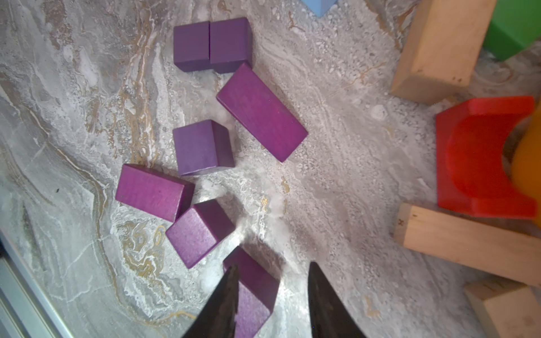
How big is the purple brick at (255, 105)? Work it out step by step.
Actual size ≈ 6.3 cm
Edges: (229, 79), (296, 146)
Apparent size = √((296 - 229)² + (146 - 79)²) = 95 px
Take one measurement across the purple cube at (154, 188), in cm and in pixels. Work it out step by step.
Actual size ≈ 3.1 cm
Edges: (147, 212), (160, 172)
Apparent size = √((160 - 147)² + (212 - 172)²) = 42 px
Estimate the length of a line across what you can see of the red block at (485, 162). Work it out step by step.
Actual size ≈ 5.7 cm
Edges: (484, 98), (487, 216)
Apparent size = √((487 - 484)² + (216 - 98)²) = 118 px
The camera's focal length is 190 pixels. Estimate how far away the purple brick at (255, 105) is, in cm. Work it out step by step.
Distance from the camera = focal length · actual size / apparent size = 190 · 6.3 / 95 = 12.6 cm
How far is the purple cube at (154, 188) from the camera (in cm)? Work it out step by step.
Distance from the camera = focal length · actual size / apparent size = 190 · 3.1 / 42 = 14.0 cm
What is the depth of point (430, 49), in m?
0.103
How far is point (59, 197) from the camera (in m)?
0.184
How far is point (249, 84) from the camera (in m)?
0.128
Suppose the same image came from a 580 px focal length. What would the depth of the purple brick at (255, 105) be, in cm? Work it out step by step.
Distance from the camera = focal length · actual size / apparent size = 580 · 6.3 / 95 = 38.5 cm
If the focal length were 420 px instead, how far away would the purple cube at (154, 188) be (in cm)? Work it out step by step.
Distance from the camera = focal length · actual size / apparent size = 420 · 3.1 / 42 = 31.0 cm
